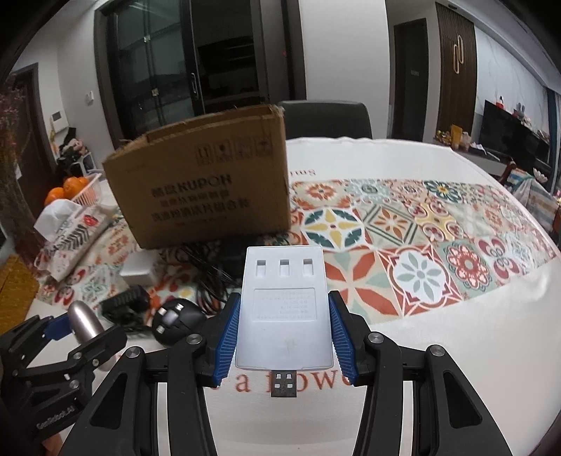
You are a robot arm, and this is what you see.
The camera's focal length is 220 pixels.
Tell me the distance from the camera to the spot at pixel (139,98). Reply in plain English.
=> That's 111.3 cm.
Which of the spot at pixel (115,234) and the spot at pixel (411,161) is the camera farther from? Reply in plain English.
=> The spot at pixel (411,161) is the farther one.
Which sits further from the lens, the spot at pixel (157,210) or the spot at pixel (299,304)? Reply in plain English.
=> It's the spot at pixel (157,210).
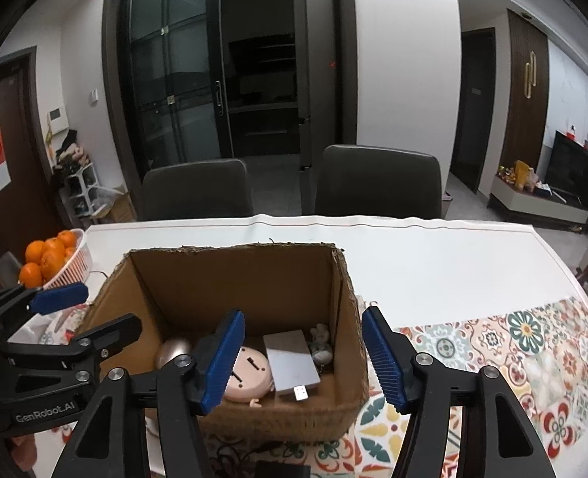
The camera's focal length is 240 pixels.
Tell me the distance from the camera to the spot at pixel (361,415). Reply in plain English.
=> That's 20.8 cm.
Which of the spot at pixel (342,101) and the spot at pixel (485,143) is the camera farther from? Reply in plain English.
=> The spot at pixel (485,143) is the farther one.
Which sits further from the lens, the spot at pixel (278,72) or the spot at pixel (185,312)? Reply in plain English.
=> It's the spot at pixel (278,72).
